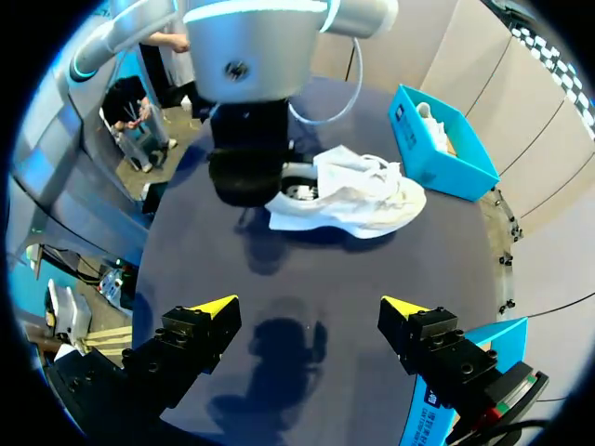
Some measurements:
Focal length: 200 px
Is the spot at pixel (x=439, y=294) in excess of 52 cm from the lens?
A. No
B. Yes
A.
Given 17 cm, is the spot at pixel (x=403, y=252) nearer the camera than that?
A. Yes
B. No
B.
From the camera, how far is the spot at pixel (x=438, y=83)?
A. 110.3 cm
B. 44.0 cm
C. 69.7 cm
A.
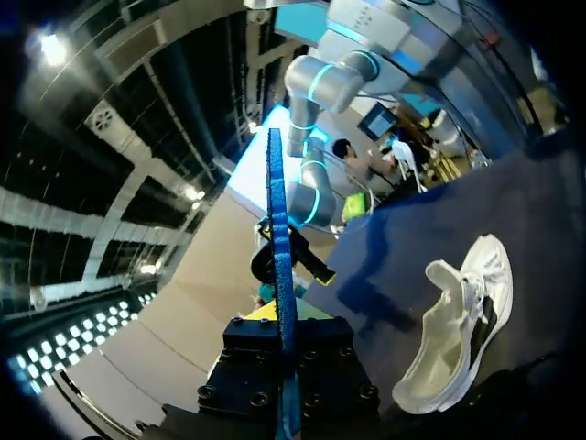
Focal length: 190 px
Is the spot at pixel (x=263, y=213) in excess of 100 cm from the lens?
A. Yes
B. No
A.
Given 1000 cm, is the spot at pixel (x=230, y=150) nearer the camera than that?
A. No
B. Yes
B.
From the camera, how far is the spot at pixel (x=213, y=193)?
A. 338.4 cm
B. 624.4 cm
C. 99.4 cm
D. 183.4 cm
B.
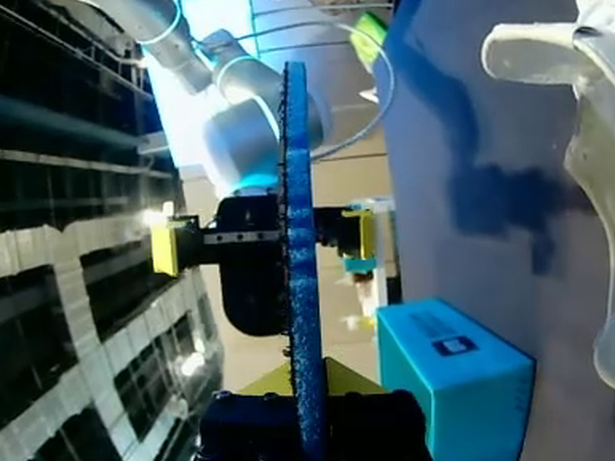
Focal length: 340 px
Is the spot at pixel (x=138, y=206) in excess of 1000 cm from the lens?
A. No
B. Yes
A.
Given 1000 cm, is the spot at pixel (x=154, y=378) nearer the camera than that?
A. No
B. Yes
B.
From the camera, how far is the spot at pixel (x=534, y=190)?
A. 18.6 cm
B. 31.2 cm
B.
